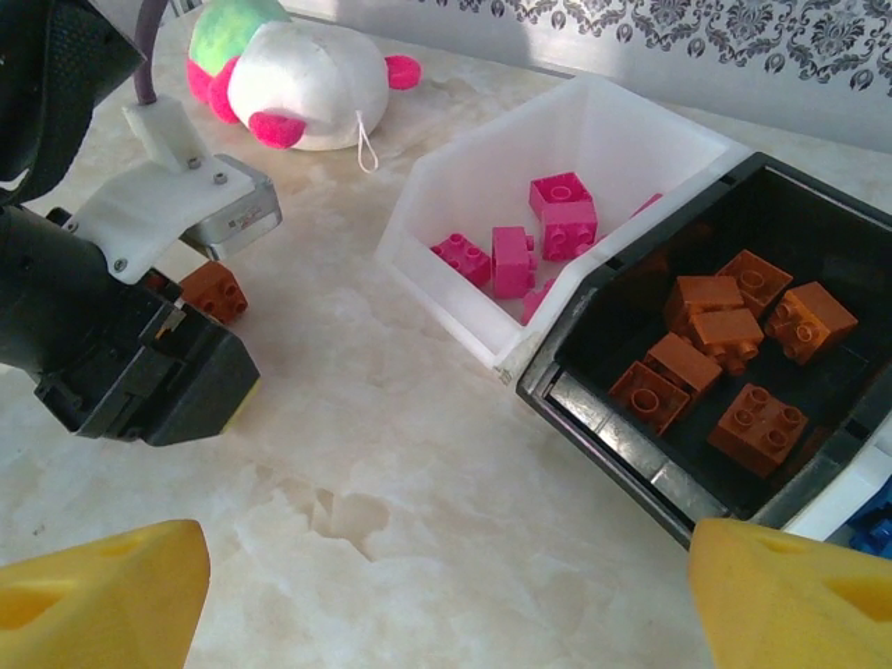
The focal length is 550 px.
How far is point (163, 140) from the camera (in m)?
0.229
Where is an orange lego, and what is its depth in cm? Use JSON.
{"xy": [729, 337], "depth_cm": 27.6}
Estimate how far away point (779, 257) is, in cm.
30.7
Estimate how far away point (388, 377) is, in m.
0.314
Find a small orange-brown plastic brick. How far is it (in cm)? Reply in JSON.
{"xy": [810, 321], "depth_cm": 28.4}
